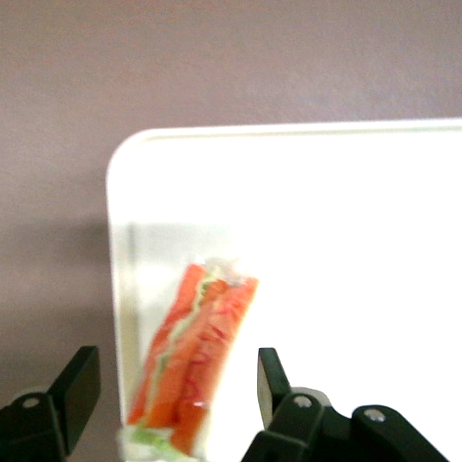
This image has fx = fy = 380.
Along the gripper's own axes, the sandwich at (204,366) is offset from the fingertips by 0.4 in to the right, 0.5 in down and 0.7 in forward.
